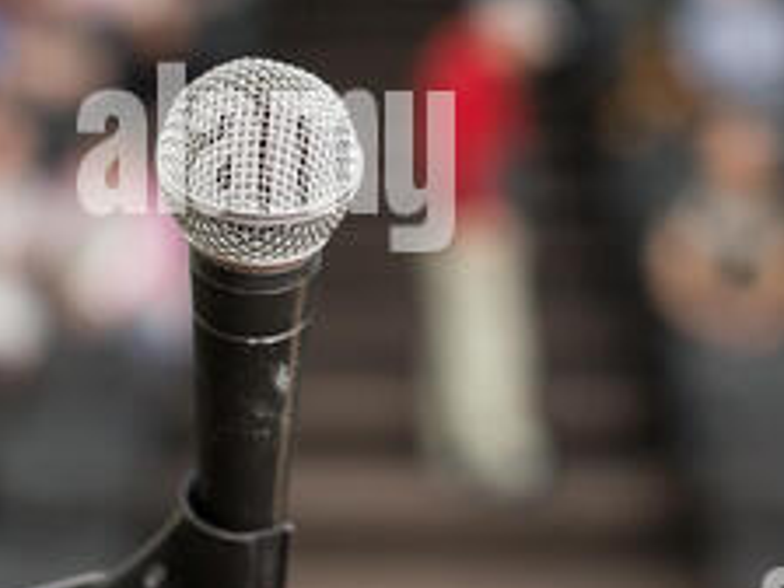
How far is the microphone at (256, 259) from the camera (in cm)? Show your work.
Opposite edges: (307, 70), (199, 516)
True span parallel to the image plane ≈ 14.3 cm
Span in pixels = √((307 - 199)² + (516 - 70)²) = 459 px
Focal length ≈ 2040 px
Depth = focal length · true span / span in pixels = 2040 · 14.3 / 459 = 63.6 cm
